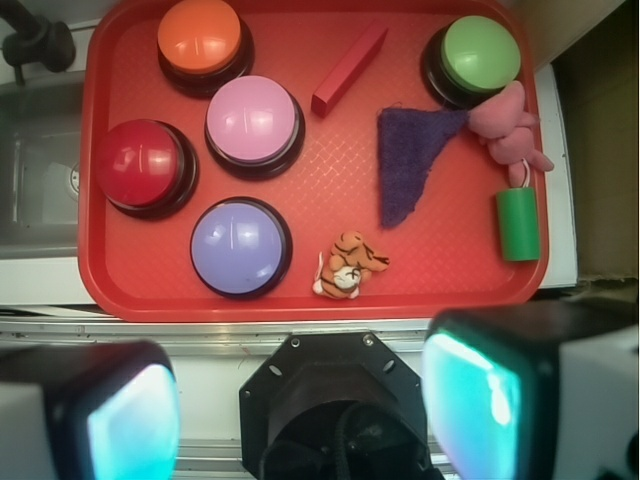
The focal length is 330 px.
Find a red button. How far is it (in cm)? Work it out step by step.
Location: (138, 157)
Opposite edges: (139, 120), (139, 206)
Size in pixels = 206 - 120 = 86 px
Physical size ≈ 7.2 cm
Depth = focal length * physical size / size in pixels = 330 * 7.2 / 86 = 27.6 cm
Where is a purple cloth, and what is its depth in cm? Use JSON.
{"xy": [412, 135], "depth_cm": 28.0}
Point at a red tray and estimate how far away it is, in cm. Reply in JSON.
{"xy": [136, 270], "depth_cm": 28.4}
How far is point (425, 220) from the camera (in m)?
0.293
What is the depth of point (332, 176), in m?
0.293
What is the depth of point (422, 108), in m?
0.298
